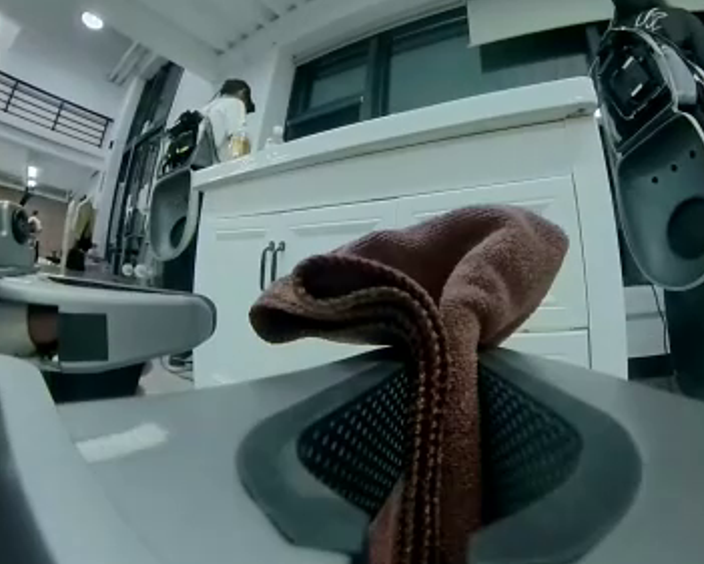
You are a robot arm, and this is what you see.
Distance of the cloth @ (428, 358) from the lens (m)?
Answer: 0.092 m
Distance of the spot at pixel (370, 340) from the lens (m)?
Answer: 0.100 m
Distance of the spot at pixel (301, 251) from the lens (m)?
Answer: 0.645 m
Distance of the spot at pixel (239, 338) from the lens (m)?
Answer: 0.768 m
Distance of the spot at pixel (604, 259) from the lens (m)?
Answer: 0.316 m
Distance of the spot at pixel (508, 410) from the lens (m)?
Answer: 0.080 m
